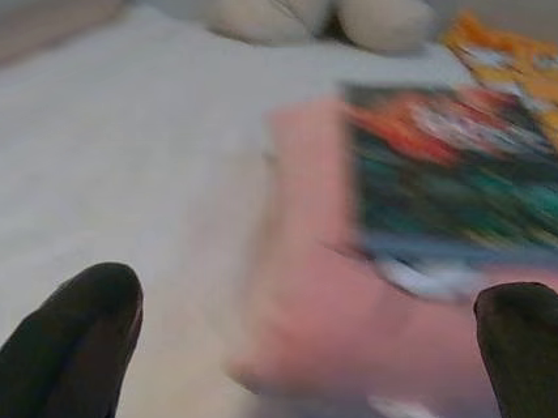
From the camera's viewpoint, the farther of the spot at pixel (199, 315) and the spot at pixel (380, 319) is the spot at pixel (199, 315).
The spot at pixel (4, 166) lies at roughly 534 mm from the camera.
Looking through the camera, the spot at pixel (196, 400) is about 317 mm away.
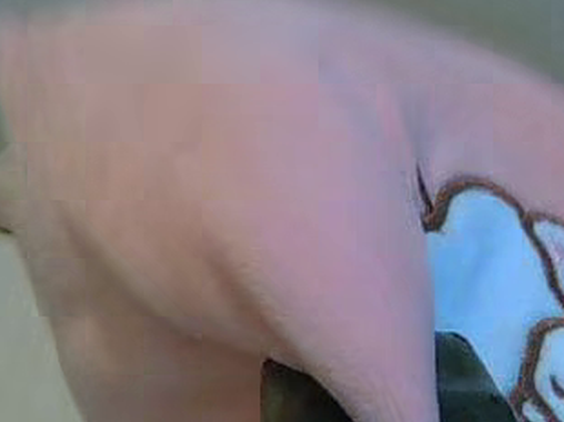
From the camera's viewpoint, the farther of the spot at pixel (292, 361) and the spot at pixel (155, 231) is the spot at pixel (155, 231).
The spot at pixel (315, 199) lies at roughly 86 mm from the camera.
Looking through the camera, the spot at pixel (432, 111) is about 141 mm away.
